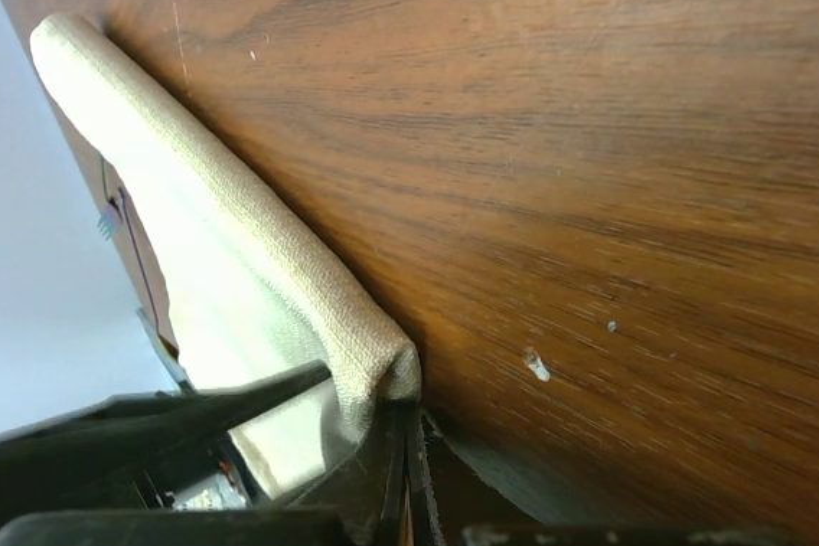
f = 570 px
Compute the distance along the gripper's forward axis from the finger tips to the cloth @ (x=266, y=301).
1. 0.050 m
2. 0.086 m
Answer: 1. 0.050 m
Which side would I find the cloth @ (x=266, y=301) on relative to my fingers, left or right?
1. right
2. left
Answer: 2. left
